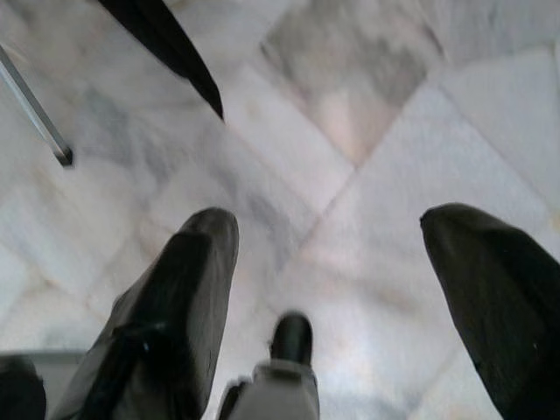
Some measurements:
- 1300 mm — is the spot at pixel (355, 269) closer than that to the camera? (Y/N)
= Y
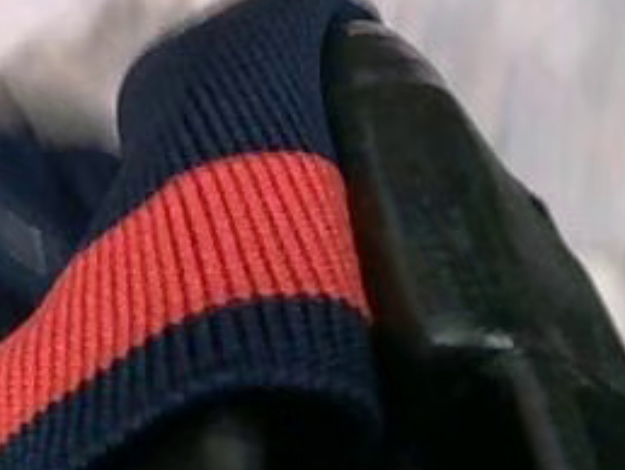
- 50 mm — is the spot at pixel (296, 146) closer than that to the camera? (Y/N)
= N
